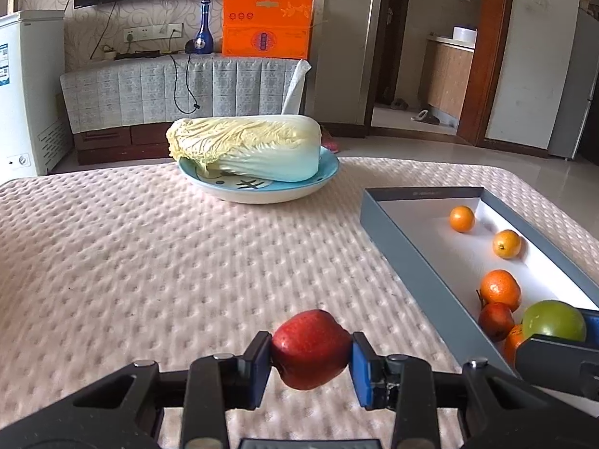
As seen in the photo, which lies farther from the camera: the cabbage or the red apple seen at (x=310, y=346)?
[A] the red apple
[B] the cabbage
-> [B] the cabbage
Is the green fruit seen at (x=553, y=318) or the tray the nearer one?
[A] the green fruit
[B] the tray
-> [A] the green fruit
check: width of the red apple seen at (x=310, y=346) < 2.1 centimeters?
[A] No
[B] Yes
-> [A] No
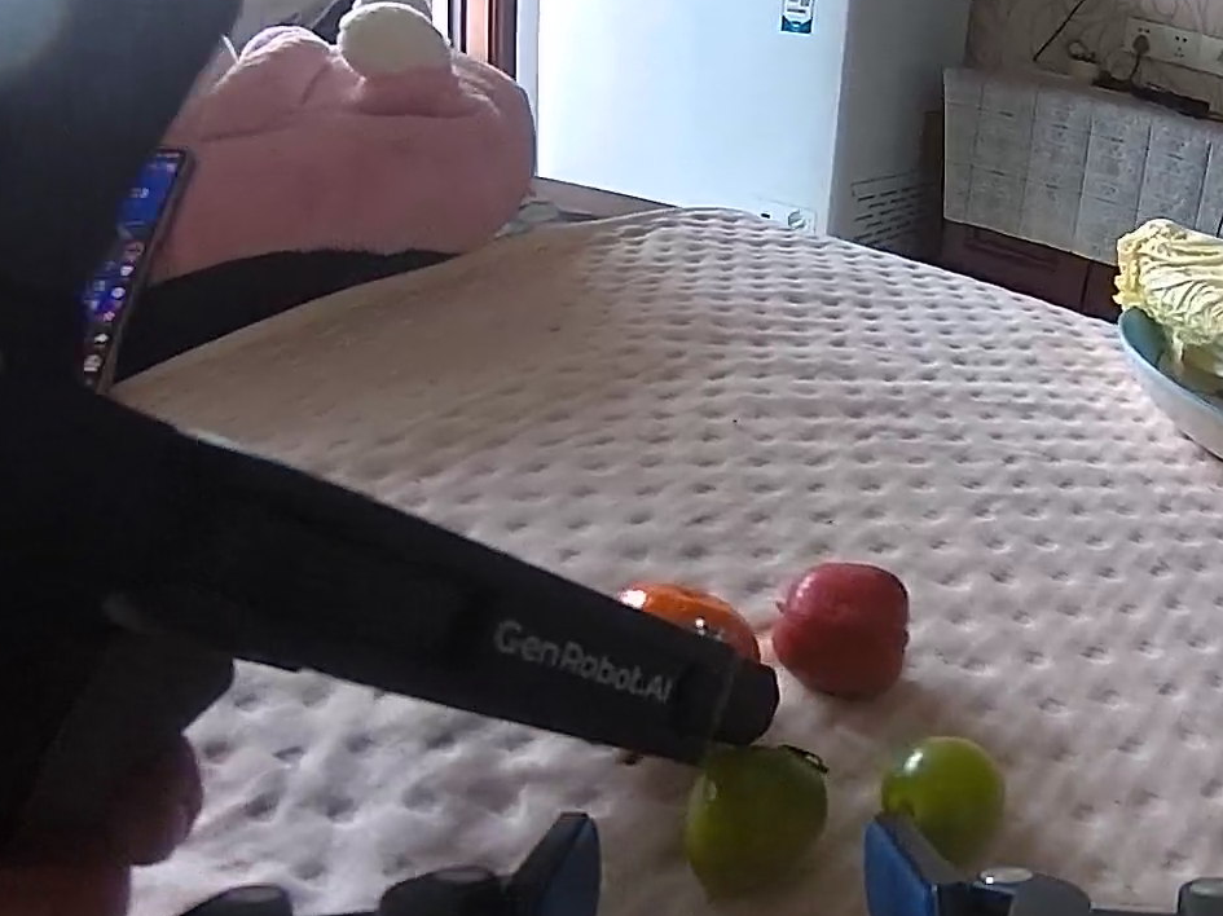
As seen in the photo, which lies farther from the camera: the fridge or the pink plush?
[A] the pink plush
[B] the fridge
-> [B] the fridge
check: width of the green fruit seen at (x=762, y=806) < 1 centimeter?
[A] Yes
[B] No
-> [B] No
